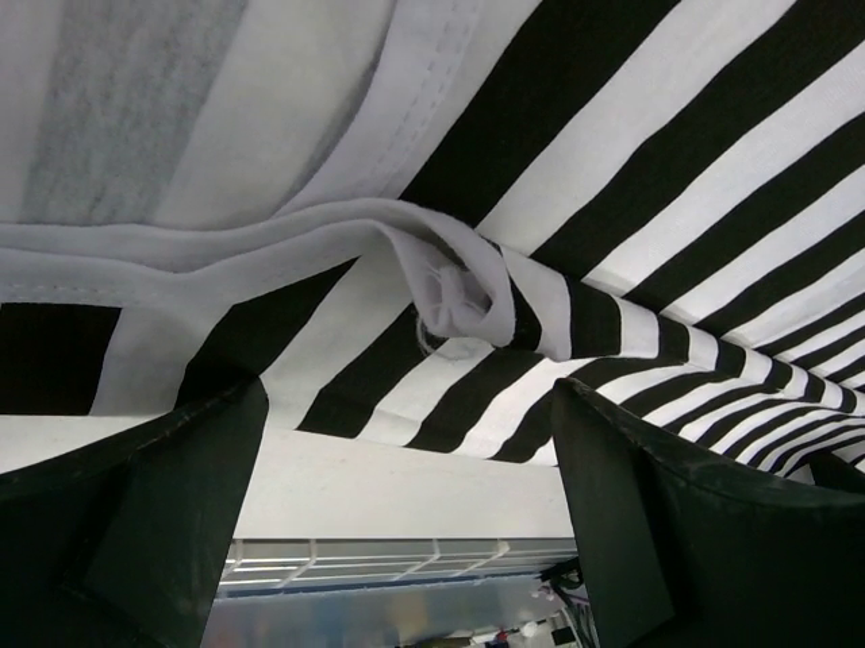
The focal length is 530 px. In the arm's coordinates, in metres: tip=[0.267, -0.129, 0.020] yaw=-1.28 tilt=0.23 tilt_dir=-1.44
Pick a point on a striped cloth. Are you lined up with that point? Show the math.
Striped cloth: at (631, 174)
Spot straight below the gripper: (397, 364)
Gap right in the image ~ 0.054 m
Gap up in the image ~ 0.057 m
Image right, in the arm's axes = (cos(yaw), sin(yaw)) = (cos(-1.28), sin(-1.28)) = (0.287, -0.958)
Image up, in the arm's axes = (-sin(yaw), cos(yaw)) = (0.958, 0.287)
Move = gap right * image right + gap up * image up = 0.054 * (0.287, -0.958) + 0.057 * (0.958, 0.287) = (0.070, -0.035) m
Target = tip + move = (0.267, -0.129) + (0.070, -0.035) = (0.337, -0.164) m
Length of the move = sqrt(0.070**2 + (-0.035)**2) = 0.078 m
Lined up (within 0.02 m)? 0.078 >= 0.02, so no
